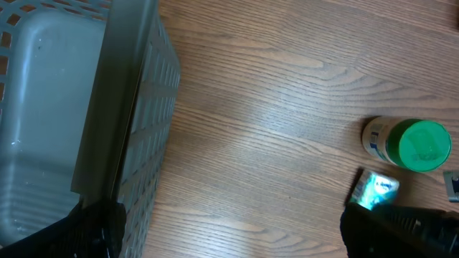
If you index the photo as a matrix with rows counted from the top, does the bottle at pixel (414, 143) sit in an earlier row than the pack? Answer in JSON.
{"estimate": "yes"}

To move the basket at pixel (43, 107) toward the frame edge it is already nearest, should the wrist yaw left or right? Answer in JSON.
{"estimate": "right"}

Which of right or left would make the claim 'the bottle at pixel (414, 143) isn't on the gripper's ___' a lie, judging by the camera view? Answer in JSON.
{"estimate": "right"}

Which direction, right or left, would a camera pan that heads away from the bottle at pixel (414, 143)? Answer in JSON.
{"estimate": "left"}

